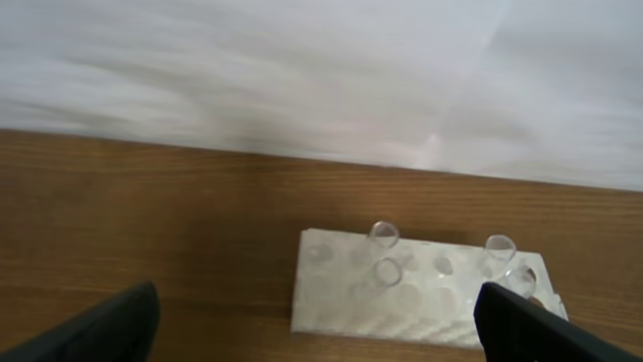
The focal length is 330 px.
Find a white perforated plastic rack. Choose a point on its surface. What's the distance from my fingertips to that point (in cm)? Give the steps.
Where the fingertips would meet: pixel (315, 302), depth ≈ 9.6 cm
White perforated plastic rack: pixel (422, 308), depth ≈ 21.4 cm
Forward = object depth - fingertip depth = 21.4 - 9.6 = 11.8 cm
Right of the fingertips ≈ 7.1 cm
Down from the fingertips ≈ 4.8 cm
Straight-line distance = sqrt(forward^2 + right^2 + down^2) = sqrt(11.8^2 + 7.1^2 + 4.8^2) = 14.6 cm
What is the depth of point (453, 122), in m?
0.334
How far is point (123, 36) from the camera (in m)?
0.275
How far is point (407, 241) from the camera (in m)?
0.228
